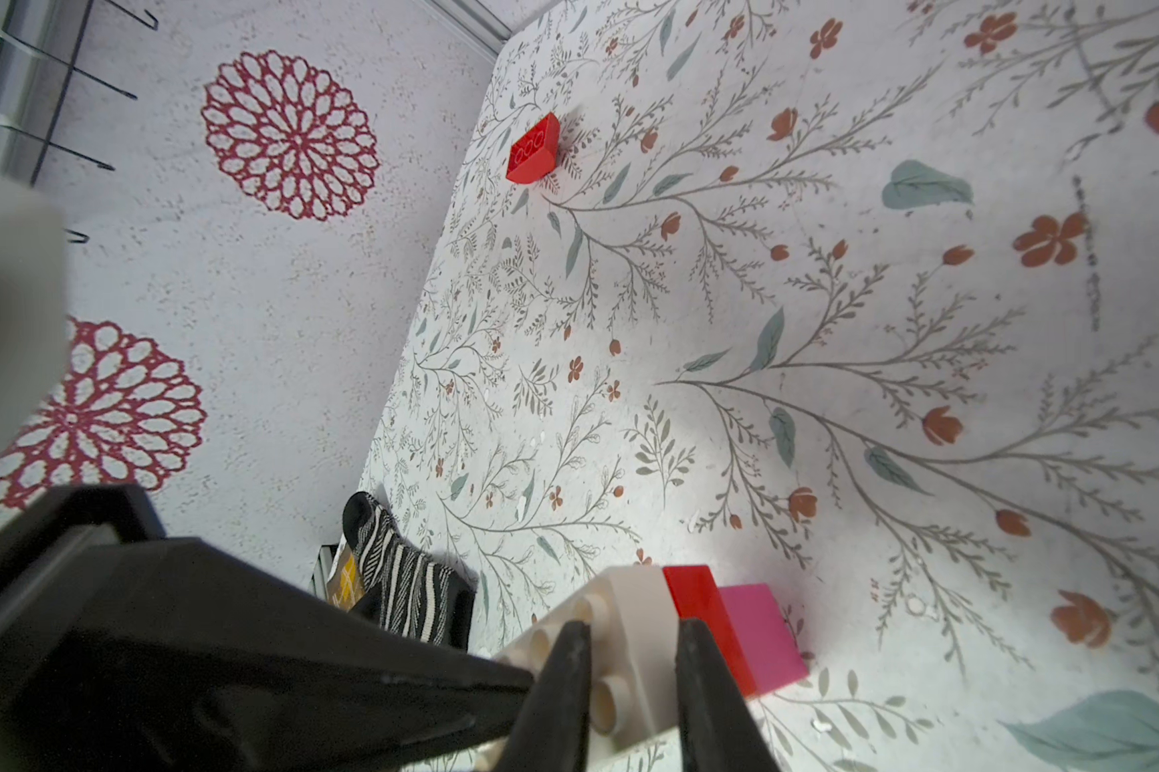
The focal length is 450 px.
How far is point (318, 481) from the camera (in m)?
0.65
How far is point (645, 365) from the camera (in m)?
0.26
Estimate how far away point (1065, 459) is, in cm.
12.5
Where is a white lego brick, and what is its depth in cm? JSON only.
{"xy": [622, 603], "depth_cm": 10.1}
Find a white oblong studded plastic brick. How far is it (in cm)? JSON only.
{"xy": [609, 694], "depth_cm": 8.9}
